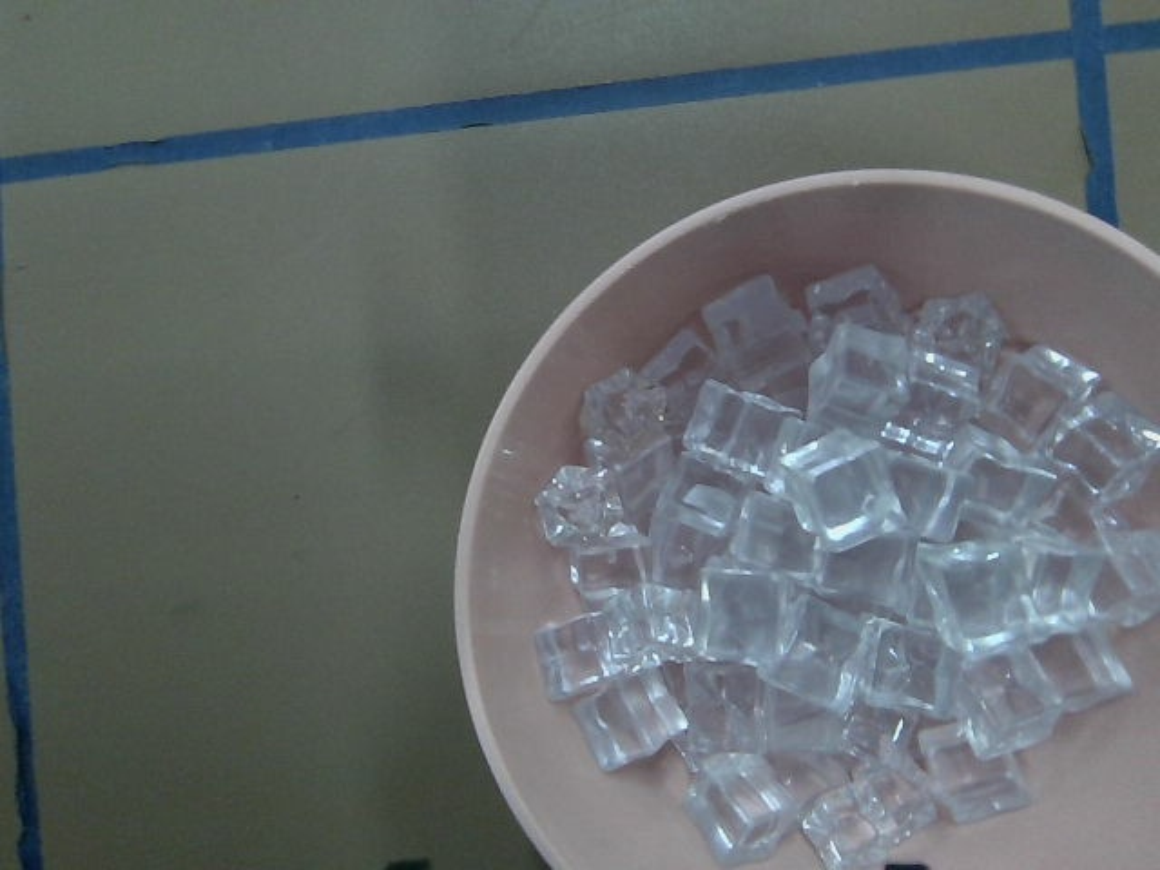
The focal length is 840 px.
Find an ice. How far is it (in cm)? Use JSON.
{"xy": [629, 716], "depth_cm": 24.4}
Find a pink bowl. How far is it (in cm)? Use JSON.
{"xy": [1073, 285], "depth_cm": 21.1}
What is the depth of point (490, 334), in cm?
30.2
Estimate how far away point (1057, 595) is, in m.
0.227
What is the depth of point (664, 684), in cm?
24.5
